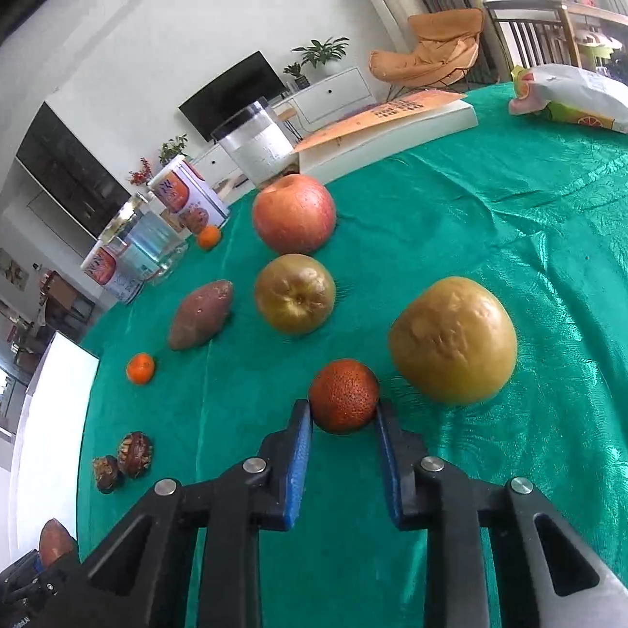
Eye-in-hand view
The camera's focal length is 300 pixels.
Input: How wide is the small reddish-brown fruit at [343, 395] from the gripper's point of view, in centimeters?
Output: 2.8 centimeters
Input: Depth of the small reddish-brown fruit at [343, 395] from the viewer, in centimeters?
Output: 11.2 centimeters
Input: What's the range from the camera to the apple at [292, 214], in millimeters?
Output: 199 millimeters
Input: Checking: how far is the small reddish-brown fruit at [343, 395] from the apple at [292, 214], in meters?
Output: 0.143 meters
